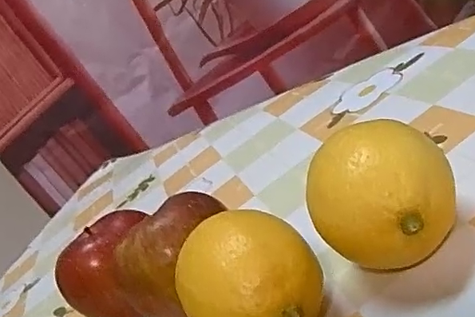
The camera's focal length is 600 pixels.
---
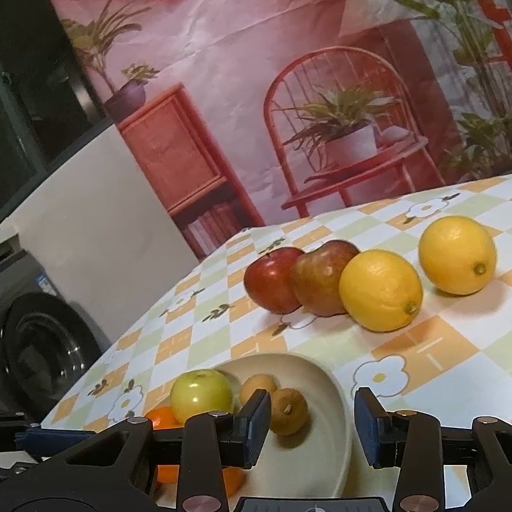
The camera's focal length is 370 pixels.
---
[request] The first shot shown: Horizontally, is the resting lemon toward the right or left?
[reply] right
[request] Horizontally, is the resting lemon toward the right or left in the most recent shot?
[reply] right
